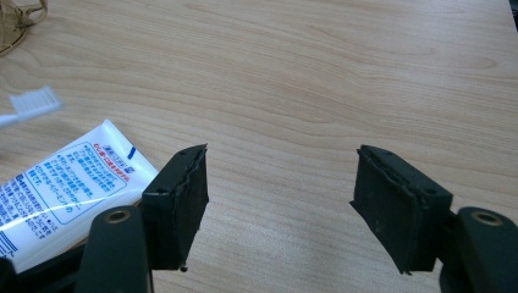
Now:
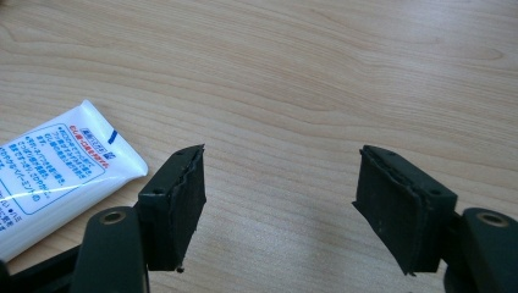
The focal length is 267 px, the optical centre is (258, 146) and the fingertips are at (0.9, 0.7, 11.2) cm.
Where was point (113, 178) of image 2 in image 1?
[133, 191]
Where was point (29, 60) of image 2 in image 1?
[55, 83]
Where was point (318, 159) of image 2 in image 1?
[318, 168]
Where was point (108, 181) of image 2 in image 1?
[129, 193]
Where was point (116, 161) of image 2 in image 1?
[135, 175]
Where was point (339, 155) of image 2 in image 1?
[338, 165]
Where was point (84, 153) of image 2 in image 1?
[107, 168]
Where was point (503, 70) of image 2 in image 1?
[496, 78]
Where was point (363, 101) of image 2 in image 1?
[360, 113]
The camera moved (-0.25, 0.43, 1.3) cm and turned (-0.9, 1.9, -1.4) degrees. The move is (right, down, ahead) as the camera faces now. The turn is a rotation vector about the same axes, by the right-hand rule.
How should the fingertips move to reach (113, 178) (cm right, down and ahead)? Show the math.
Same point in image 1: (133, 191)
Lens distortion: small
Corrected for the turn = (133, 191) rotated by (0.9, -1.9, 1.4) degrees = (121, 184)
Disparity in x = 121 - 113 = 8 px, too small to triangulate
Depth by eye ≈ 12.0 cm
Right of the camera = (x - centre x) · depth / focal length = (113 - 258) · 12.0 / 267 = -6.5 cm
Down from the camera = (y - centre y) · depth / focal length = (178 - 146) · 12.0 / 267 = 1.4 cm
Offset = (right, down, depth) - fingertips = (-6.5, 1.4, 12.0) - (0.9, 0.7, 11.2) = (-7.4, 0.7, 0.8) cm
Between the fingers? no
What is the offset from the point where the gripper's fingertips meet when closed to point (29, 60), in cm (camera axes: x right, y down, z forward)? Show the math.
Same point in image 1: (55, 83)
Lens distortion: small
Corrected for the turn = (55, 83) rotated by (0.9, -1.9, 1.4) degrees = (42, 72)
Disparity in x = 42 - 29 = 13 px
Pixels from centre = 42 - 258 = -216 px
Depth = (focal length · move right - pixels from centre · move ahead) / disparity = (267 · (-0.25) - (-216) · 1.3) / 13 = (-66.75 - (-280.8)) / 13 = 214.05 / 13 = 16.5 cm
Right of the camera ≈ -14.3 cm
Down from the camera ≈ -5.4 cm
Offset = (right, down, depth) - fingertips = (-14.3, -5.4, 16.5) - (0.9, 0.7, 11.2) = (-15.2, -6.1, 5.3) cm
Between the fingers? no
